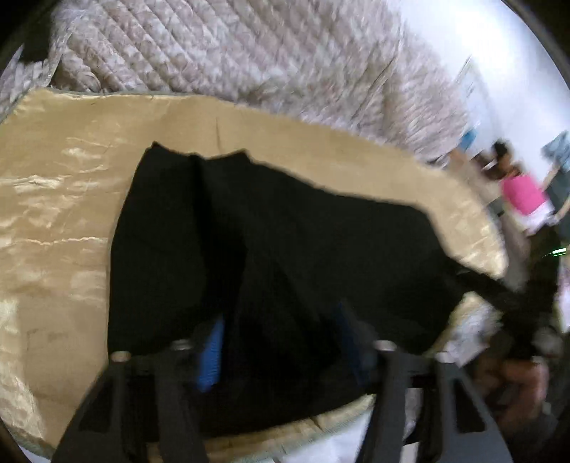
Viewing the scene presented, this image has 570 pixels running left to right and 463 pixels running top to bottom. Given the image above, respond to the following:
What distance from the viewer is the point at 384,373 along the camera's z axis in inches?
2.22

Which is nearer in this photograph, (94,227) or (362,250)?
(94,227)

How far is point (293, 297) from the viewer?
140 millimetres

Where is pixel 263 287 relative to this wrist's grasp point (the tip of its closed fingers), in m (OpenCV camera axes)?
(-0.011, -0.008, 0.005)

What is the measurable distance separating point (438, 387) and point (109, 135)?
0.36 m

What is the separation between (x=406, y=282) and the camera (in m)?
0.20

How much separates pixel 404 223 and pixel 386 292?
0.419 ft

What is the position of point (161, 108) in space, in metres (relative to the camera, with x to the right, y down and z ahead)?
(-0.195, -0.220, 0.264)

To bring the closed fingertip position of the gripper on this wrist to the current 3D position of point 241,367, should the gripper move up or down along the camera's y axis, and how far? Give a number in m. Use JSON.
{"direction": "down", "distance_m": 0.035}

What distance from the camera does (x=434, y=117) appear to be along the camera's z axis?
0.59 meters

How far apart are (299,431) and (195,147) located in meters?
0.28

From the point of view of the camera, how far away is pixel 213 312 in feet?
0.38

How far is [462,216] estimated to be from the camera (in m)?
0.46

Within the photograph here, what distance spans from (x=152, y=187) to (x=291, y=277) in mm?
127

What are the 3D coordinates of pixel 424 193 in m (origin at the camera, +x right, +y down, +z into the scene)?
(0.331, -0.118, 0.420)

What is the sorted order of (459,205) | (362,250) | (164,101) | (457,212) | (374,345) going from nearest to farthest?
(374,345) → (362,250) → (164,101) → (457,212) → (459,205)

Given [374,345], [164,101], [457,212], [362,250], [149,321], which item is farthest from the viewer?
[457,212]

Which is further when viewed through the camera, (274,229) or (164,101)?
(164,101)

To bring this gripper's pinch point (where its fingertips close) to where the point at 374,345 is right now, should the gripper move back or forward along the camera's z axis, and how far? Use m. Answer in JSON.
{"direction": "back", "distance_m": 0.059}

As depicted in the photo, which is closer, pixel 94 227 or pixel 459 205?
pixel 94 227

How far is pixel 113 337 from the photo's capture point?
86 millimetres

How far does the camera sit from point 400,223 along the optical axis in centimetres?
26.0

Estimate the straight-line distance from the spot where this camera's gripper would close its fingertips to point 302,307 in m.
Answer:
0.02

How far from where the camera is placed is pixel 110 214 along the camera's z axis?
138 millimetres

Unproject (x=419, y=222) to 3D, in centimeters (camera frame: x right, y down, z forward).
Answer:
(20.8, -3.3, 28.1)

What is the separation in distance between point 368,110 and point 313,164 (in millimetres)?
383

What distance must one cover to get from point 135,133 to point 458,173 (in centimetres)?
108.5
